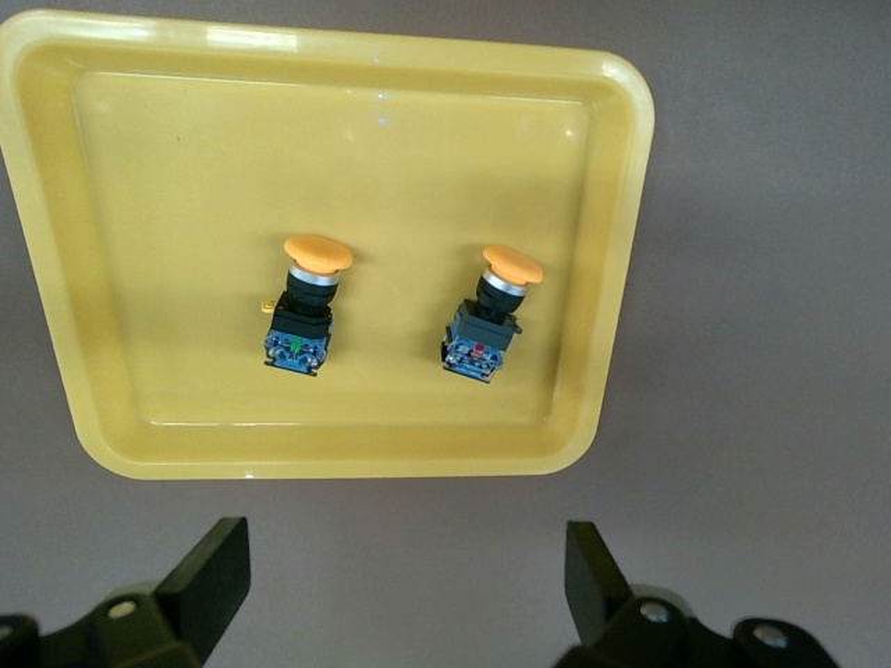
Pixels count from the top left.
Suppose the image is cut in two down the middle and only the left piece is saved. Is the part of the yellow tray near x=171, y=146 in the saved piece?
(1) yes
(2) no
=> 1
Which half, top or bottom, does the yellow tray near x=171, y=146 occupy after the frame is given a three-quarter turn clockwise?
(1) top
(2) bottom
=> 2
